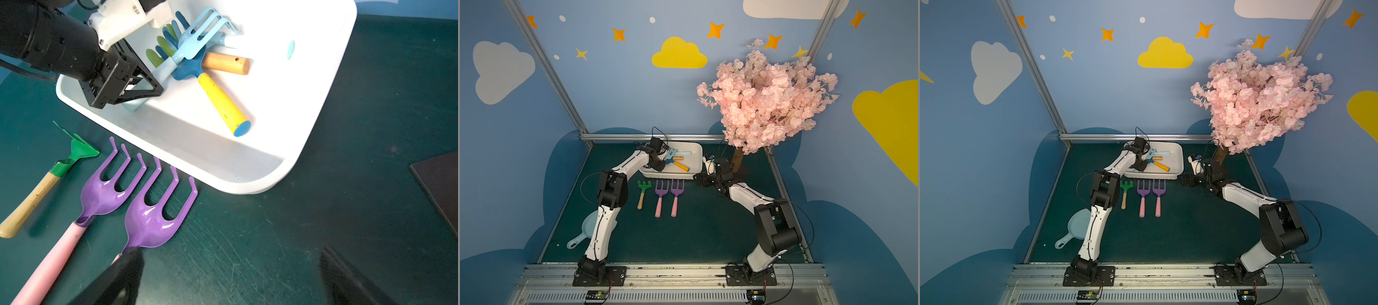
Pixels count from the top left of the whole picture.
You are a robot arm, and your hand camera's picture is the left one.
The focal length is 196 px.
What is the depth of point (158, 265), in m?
0.218
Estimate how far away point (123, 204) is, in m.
0.261
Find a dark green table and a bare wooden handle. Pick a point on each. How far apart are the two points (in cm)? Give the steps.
Dark green table: pixel (280, 242), depth ≈ 19.9 cm
Bare wooden handle: pixel (225, 62), depth ≈ 29.4 cm
Difference in the image plane ≈ 21.8 cm
Depth difference = 29.4 - 19.9 = 9.5 cm
Total distance = sqrt(difference in the image plane^2 + depth difference^2) = sqrt(21.8^2 + 9.5^2) = 23.8 cm
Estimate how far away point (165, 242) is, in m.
0.221
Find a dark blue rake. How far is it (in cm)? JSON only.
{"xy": [189, 69], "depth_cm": 30.2}
